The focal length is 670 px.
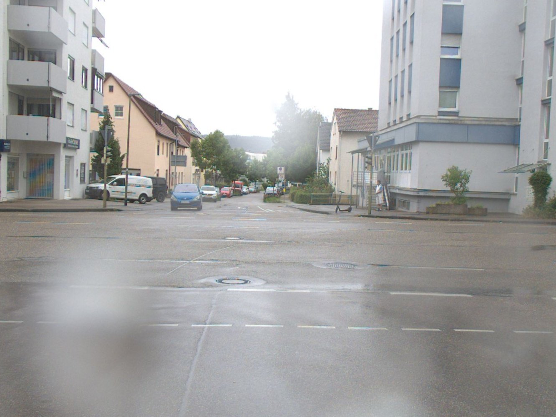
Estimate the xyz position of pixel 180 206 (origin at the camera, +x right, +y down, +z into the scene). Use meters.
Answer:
(-5.52, -0.11, 37.93)

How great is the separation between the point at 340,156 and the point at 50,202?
42.7 m

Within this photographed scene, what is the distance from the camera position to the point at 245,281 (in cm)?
1353

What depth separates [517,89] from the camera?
37404 mm

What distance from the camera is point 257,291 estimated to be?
12.1 meters

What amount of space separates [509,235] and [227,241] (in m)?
10.2

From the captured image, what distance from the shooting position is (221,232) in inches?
877

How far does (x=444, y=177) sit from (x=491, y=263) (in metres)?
18.0

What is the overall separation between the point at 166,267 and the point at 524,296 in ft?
24.4

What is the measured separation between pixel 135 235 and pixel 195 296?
34.1 ft

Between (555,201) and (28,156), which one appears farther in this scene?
(28,156)

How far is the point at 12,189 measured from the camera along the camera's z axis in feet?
128

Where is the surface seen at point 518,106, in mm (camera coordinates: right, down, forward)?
(13215, -5352, 37428)

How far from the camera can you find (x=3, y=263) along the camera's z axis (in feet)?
49.0

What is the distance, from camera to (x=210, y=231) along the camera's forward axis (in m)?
23.0

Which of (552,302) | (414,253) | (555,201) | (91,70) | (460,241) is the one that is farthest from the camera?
(91,70)

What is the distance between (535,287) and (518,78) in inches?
1043

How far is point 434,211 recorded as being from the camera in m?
34.6

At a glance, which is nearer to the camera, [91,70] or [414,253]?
[414,253]

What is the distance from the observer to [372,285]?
13.1m

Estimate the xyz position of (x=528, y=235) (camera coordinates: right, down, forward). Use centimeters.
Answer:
(867, 91, 2352)

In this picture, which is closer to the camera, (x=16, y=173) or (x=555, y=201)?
(x=555, y=201)

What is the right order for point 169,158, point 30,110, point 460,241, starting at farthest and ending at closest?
1. point 169,158
2. point 30,110
3. point 460,241
